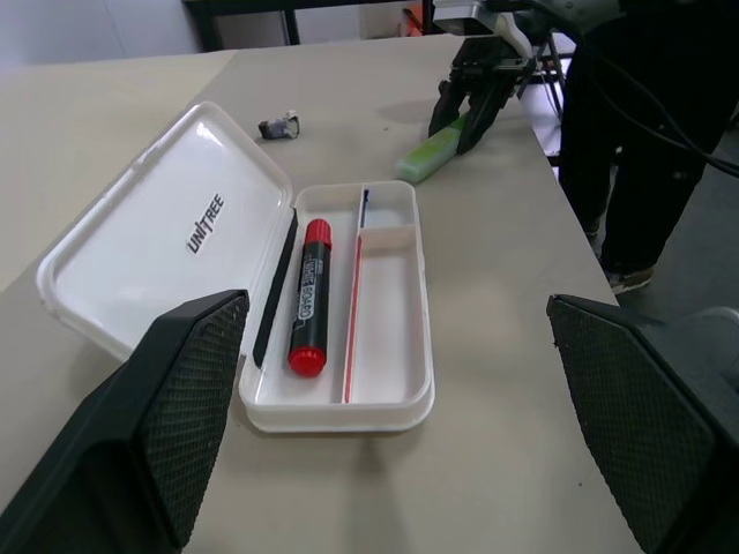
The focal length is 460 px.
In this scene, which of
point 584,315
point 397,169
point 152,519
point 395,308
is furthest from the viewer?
point 397,169

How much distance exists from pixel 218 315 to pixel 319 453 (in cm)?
11.6

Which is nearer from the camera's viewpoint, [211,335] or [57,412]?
[211,335]

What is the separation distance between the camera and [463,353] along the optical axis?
0.212 metres

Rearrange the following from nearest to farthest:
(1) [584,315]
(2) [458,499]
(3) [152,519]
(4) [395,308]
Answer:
(3) [152,519] → (1) [584,315] → (2) [458,499] → (4) [395,308]

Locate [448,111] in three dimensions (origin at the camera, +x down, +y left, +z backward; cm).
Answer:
(-14.2, -6.7, -38.1)

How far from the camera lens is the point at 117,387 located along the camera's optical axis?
6.2cm

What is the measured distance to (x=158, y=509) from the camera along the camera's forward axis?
63mm

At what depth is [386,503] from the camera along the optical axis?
6.43 inches

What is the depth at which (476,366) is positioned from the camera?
20.6cm

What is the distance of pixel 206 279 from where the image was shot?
0.207m

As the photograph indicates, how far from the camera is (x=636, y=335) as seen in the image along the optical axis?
0.236 ft

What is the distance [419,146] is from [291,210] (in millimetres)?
150

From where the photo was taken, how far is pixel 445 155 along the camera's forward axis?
1.153 feet

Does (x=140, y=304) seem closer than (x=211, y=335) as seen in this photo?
No

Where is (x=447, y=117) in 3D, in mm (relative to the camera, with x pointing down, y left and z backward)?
(-137, -66, -382)

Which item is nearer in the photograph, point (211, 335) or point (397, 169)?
point (211, 335)

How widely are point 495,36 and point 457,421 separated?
304 mm

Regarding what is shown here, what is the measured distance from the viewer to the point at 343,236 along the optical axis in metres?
0.295

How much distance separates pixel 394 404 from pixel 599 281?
13.7cm

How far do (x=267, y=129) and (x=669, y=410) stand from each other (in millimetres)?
416

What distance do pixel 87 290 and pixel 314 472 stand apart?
0.348 ft

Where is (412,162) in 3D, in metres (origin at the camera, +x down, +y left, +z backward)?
(-0.087, -0.032, -0.337)
